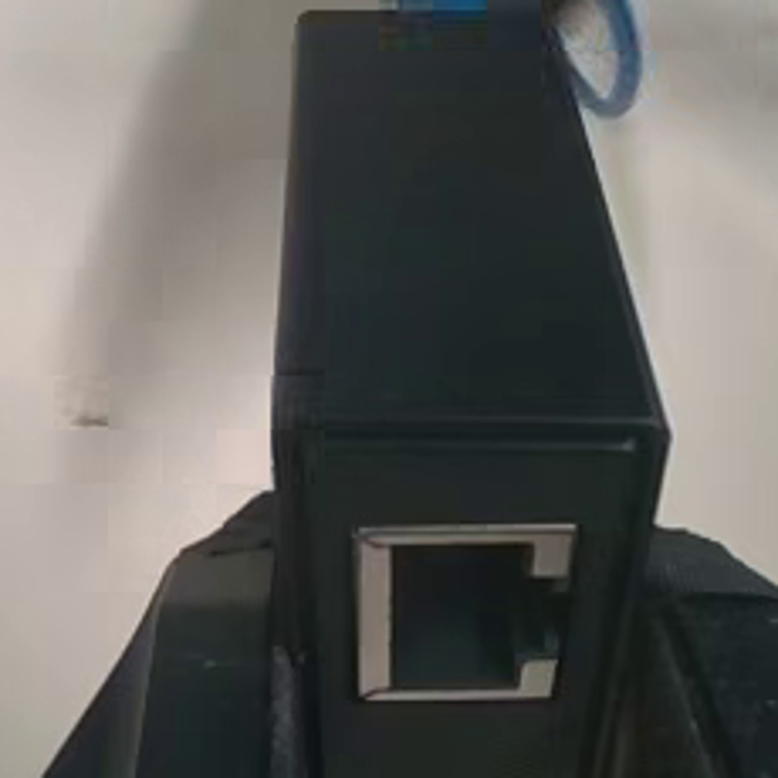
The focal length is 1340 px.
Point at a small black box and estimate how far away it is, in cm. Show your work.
Position in the image: (461, 468)
Edge pixels: (279, 498), (657, 498)
Size in the image = 657 - 279 = 378 px
True size ~ 2.1 cm
Distance = focal length * true size / size in the image = 1340 * 2.1 / 378 = 7.4 cm
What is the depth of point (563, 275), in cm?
8.3
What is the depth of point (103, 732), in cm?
7.1
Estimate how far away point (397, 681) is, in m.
0.078
